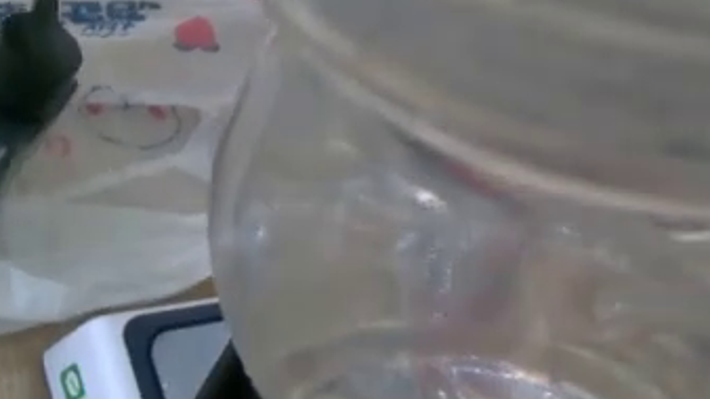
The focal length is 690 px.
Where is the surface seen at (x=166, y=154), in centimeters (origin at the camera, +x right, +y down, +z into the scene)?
(-12.3, -2.9, 48.2)

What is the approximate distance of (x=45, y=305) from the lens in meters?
0.35

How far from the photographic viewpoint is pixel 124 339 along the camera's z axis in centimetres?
34.5

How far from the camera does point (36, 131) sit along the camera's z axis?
1.015 feet

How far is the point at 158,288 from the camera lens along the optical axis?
0.38 meters

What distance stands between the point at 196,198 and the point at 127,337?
0.485ft

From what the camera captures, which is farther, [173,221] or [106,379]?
[173,221]

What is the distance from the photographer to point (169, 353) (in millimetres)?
344

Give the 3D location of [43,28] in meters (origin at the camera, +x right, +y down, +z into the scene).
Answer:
(-0.114, -0.062, 0.277)

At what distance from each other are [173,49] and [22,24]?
184 mm

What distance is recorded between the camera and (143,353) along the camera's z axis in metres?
0.34

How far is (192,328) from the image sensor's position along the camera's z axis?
353 mm

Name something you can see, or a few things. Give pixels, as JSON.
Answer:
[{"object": "jar", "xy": [595, 311]}]

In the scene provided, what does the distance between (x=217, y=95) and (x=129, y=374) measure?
0.22m

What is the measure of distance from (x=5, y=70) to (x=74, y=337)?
0.14 metres

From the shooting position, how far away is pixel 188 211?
469mm
